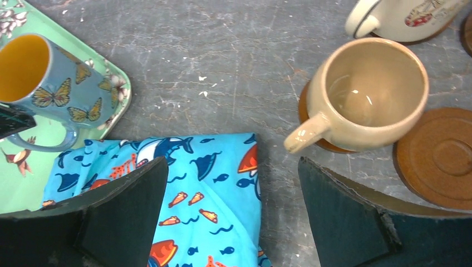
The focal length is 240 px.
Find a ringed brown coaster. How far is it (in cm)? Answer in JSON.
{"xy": [433, 150], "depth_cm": 26.1}
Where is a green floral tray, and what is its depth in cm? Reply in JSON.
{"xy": [25, 165], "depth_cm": 37.0}
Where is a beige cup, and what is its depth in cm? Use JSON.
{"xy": [369, 88], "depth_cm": 27.0}
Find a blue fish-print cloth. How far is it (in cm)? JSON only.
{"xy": [209, 223], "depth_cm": 25.2}
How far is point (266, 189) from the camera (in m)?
0.294
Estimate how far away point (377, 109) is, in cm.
26.7
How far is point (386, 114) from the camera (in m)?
0.251
